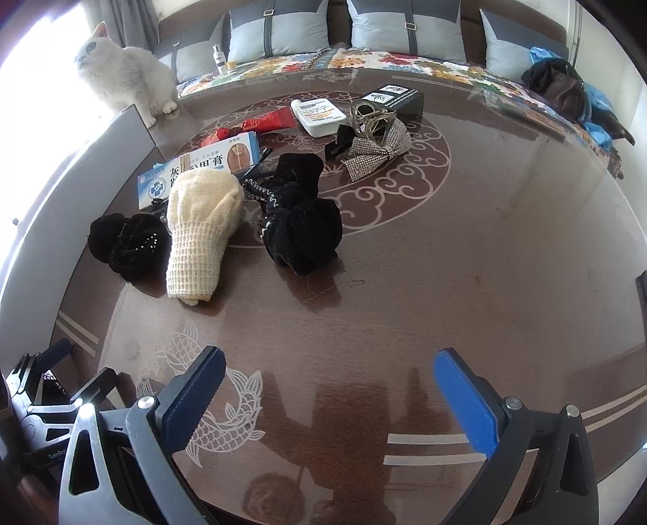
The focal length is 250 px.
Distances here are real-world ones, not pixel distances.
How distant is pixel (229, 156) from pixel (165, 146)? Roughly is fine. Don't use digits.
Nine inches
pixel (165, 146) or pixel (303, 329) nearer to camera
Pixel (303, 329)
Pixel (339, 319) closer than 4 inches to the lens? True or false?
False
Pixel (231, 441): less than 7 inches from camera? True or false?
True
In this photo, does pixel (431, 325) lie less than 2.8 inches from the point the shot was taken from? True or false?
False
Tell me whether pixel (229, 156) is closer to the camera than pixel (195, 276). True or false?
False
How long would a straight line from pixel (339, 319) to pixel (195, 276) be? Roughly is fine. Don't use digits.
Four inches
